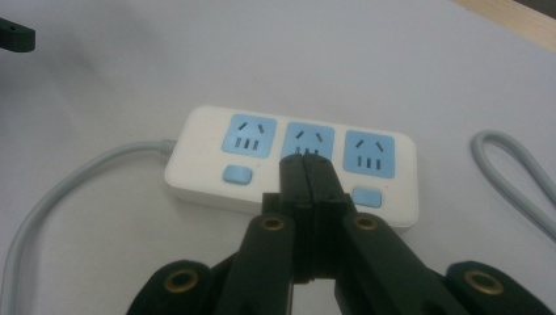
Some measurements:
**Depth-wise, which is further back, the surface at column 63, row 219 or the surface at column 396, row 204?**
surface at column 63, row 219

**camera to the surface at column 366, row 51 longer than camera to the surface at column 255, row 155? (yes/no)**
Yes.

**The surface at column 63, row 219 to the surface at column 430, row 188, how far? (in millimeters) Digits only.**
271

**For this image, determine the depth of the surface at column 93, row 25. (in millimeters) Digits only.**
315

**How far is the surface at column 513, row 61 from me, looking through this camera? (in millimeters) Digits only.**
277

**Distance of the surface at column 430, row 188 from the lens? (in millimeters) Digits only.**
212

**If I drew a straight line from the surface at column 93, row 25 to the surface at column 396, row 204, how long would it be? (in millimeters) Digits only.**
358

